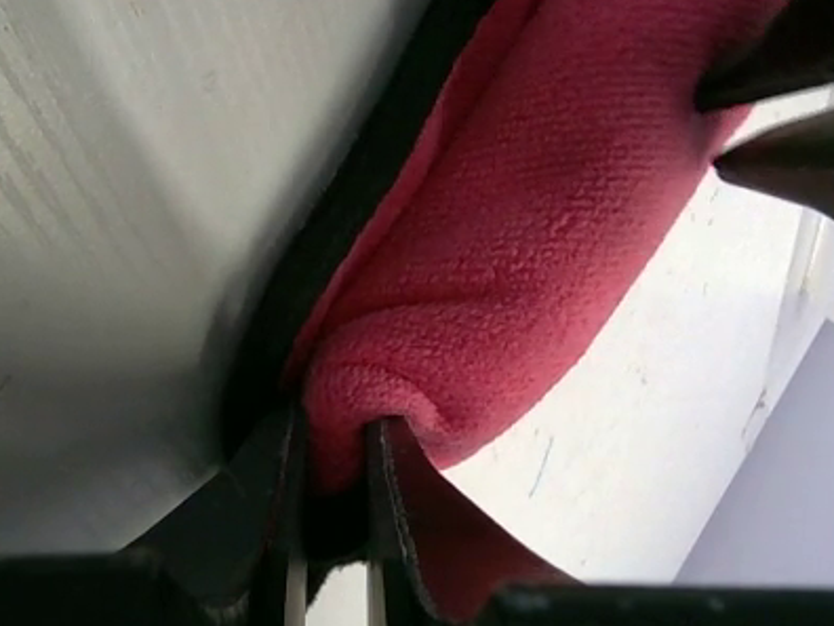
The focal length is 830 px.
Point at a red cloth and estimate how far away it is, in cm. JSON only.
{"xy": [563, 152], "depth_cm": 13.0}
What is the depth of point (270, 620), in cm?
8.0
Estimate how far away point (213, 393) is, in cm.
14.0
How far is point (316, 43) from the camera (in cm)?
12.6
